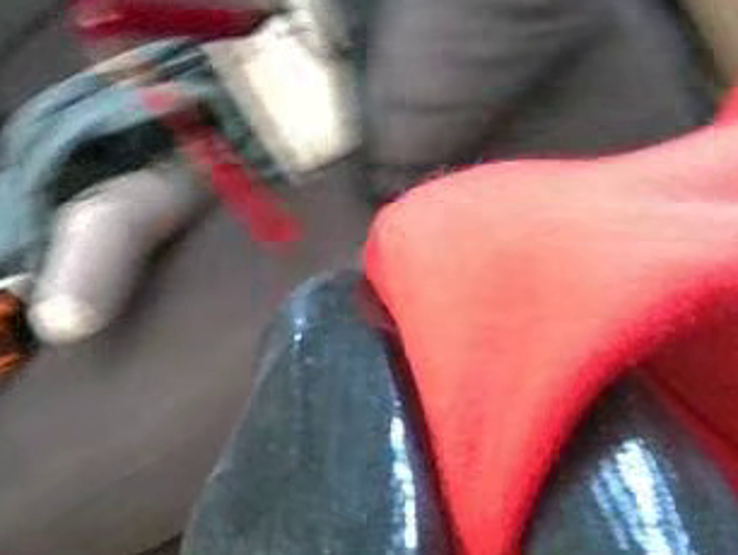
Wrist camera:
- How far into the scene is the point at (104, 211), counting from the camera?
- approximately 1.043 metres
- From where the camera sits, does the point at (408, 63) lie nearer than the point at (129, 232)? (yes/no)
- yes
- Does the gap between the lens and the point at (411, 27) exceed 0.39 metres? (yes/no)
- yes
